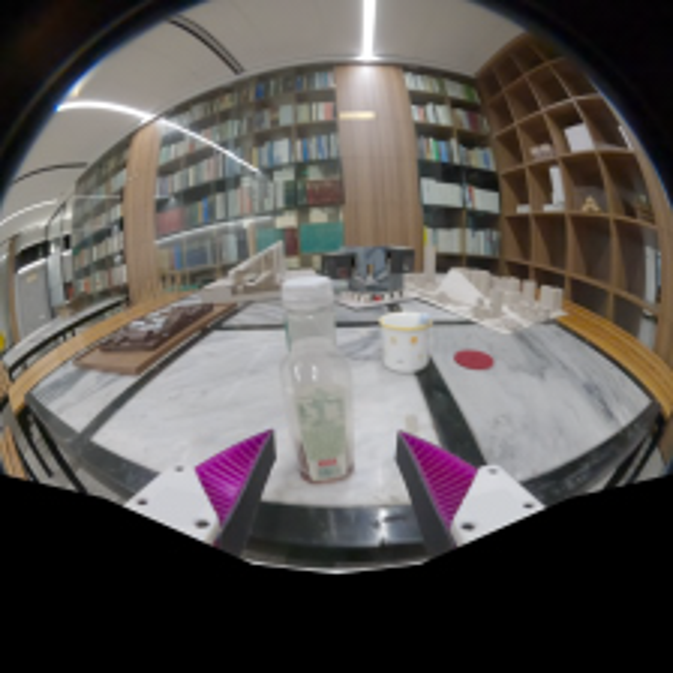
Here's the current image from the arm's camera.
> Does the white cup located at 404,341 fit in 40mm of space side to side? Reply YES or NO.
NO
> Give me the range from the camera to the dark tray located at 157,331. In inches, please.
The depth is 24.5in.
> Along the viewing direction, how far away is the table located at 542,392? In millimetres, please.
Its depth is about 348mm.
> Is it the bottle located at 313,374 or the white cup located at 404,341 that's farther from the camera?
The white cup, by depth.
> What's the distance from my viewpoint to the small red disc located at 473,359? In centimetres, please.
About 49.2cm.
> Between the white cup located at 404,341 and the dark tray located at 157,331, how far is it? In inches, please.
Just about 25.7in.
